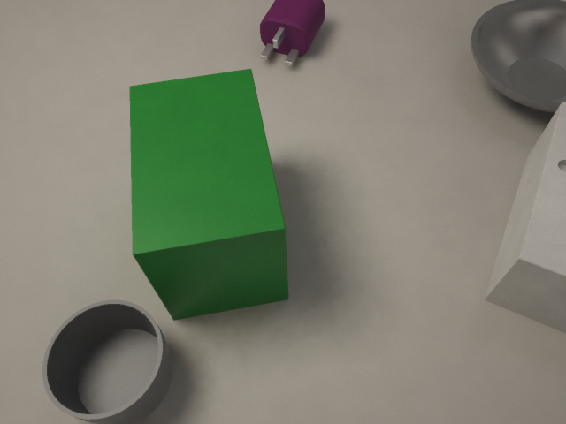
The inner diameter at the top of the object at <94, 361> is 2.2 inches.
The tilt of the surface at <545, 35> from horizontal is 35°.
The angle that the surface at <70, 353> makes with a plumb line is 4°.
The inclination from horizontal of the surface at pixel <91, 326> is 86°.
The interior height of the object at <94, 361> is 1.4 inches.
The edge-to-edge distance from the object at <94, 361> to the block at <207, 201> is 0.4 inches.
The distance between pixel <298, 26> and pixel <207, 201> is 8.6 inches.
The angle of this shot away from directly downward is 32°.
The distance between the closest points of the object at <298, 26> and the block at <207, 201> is 3.9 inches.
